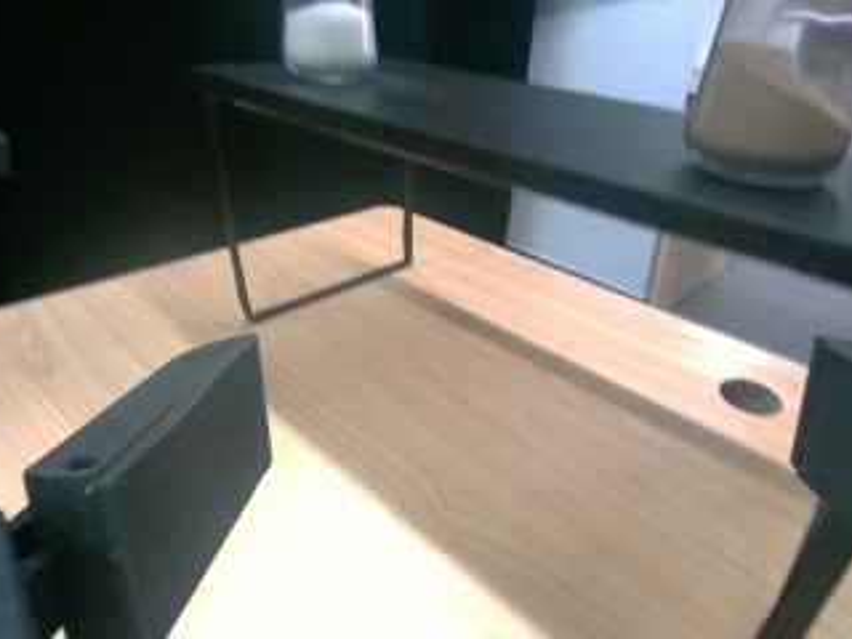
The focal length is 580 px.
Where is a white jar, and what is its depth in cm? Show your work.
Location: (328, 41)
Opposite edges: (283, 42), (374, 42)
Size in pixels = 374 - 283 = 91 px
Real size ≈ 7.3 cm
Depth = focal length · real size / size in pixels = 580 · 7.3 / 91 = 46.5 cm
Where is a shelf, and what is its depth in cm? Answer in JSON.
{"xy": [555, 137], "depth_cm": 32.4}
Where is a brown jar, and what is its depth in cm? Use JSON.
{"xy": [784, 89], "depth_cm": 24.0}
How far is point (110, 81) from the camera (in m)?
0.923
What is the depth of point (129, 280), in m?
0.682
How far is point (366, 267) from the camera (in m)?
0.755
